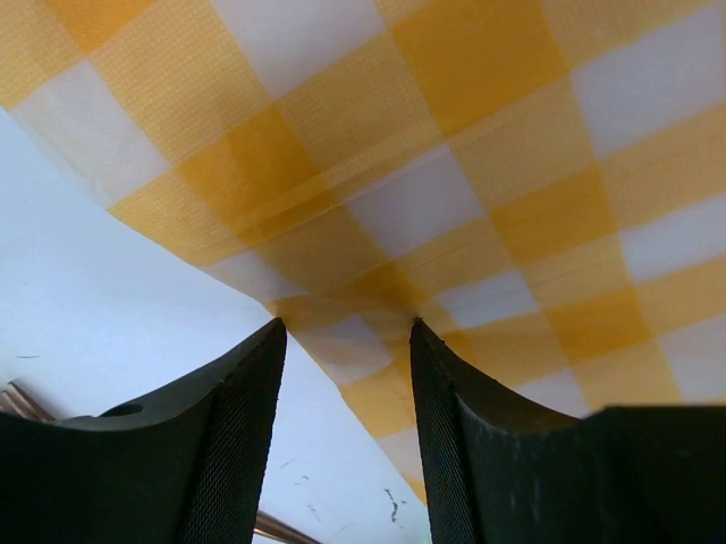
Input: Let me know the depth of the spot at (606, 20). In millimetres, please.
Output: That's 89 millimetres.
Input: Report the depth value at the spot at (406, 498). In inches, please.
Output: Depth: 9.5 inches.
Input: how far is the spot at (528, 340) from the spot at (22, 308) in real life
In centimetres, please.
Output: Roughly 19.0 centimetres.
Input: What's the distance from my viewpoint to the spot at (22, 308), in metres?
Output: I'd say 0.173 metres.
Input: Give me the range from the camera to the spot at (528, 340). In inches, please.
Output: Its depth is about 5.7 inches.
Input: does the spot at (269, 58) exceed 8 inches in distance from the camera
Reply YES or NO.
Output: NO.
